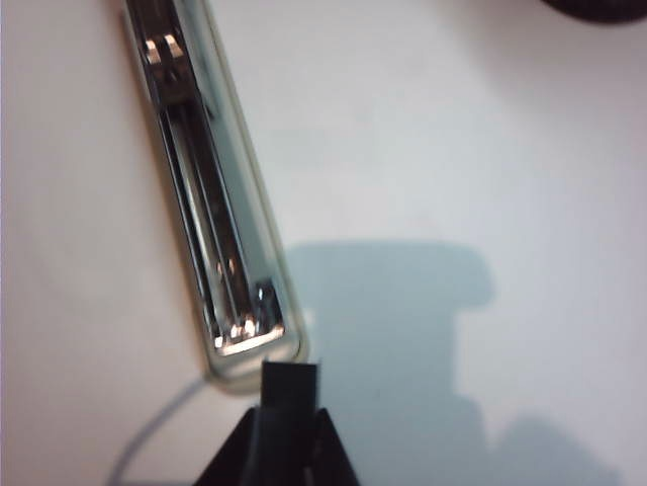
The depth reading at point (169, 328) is 0.178 m.
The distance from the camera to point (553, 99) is 0.197 m.
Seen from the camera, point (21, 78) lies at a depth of 0.192 m.
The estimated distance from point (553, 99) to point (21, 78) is 0.224 m.
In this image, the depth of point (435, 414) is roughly 0.177 m.
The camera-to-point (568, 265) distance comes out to 0.187 m.
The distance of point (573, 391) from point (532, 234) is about 0.063 m.
